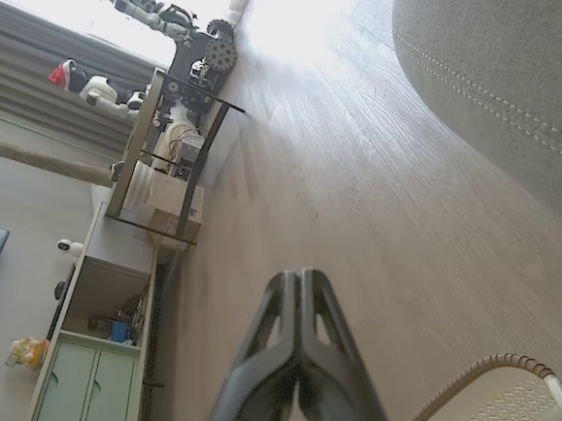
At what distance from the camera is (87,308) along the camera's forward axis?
2481 millimetres

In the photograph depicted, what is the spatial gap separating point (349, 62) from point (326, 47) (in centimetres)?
27.3

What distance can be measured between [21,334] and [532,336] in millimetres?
2321

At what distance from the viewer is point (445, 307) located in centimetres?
72.8

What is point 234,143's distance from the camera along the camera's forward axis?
2.510 metres

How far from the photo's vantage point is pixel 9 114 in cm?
379.2

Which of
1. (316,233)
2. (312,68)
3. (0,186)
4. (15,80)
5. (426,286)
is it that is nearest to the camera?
(426,286)

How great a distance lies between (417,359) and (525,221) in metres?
0.268

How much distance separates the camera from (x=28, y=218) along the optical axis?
2.933 m

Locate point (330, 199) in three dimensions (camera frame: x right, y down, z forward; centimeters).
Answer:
(12.7, -2.7, 122.8)

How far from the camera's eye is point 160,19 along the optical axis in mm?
3183

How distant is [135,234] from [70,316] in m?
0.521

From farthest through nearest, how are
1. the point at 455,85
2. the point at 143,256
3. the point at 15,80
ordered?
1. the point at 15,80
2. the point at 143,256
3. the point at 455,85

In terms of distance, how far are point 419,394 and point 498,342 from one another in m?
0.161

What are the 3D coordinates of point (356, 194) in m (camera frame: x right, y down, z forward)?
(0.174, -0.035, 1.105)

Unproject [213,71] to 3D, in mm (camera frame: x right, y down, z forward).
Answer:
(-478, -983, 3427)

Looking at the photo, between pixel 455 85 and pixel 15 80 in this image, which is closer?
pixel 455 85

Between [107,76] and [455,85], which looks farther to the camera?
[107,76]

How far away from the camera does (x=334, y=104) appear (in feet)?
4.602

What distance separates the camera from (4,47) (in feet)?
11.757

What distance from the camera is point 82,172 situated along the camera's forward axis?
3094mm

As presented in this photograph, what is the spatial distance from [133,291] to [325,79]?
1536 mm

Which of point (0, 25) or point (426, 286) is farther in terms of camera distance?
point (0, 25)
